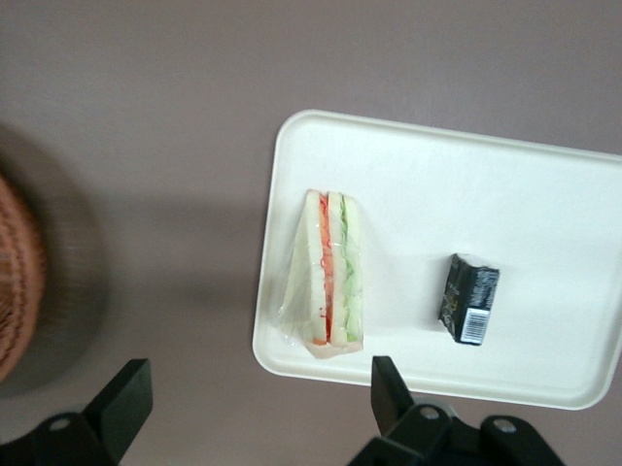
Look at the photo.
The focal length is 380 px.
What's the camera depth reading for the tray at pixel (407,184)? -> The tray at pixel (407,184) sits about 0.362 m away.
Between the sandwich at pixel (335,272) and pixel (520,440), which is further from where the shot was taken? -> The sandwich at pixel (335,272), I'd say.
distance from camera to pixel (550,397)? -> It's roughly 0.403 m from the lens.
